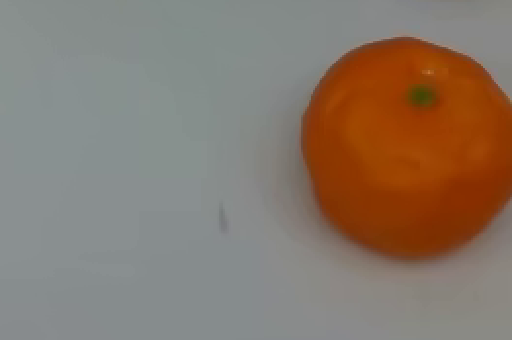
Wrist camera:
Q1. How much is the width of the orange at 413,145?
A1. 2.9 in

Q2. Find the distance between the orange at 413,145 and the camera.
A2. 15.4 in

